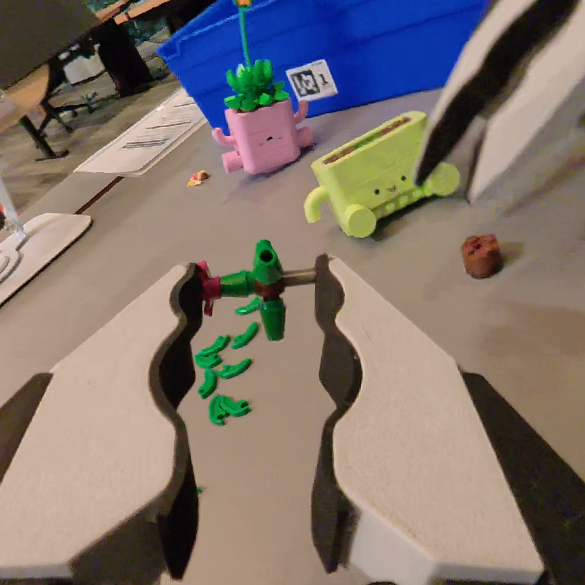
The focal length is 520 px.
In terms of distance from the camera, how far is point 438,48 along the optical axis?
1.291 ft

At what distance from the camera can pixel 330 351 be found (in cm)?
10.8

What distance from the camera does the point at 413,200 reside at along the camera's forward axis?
0.982 feet

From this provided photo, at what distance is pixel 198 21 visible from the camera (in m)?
0.54

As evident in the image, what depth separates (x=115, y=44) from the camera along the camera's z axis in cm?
453.7

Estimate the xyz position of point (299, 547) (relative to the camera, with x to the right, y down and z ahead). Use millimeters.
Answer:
(2, 89, 178)

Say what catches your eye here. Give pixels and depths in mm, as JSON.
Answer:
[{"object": "brown brick", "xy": [481, 255], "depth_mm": 234}, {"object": "blue bin", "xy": [375, 12], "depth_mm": 390}, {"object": "plant", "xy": [264, 143], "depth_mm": 407}]

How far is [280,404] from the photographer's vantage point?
0.23 metres

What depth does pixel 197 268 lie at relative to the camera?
0.430 ft

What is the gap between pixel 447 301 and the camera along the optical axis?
241mm
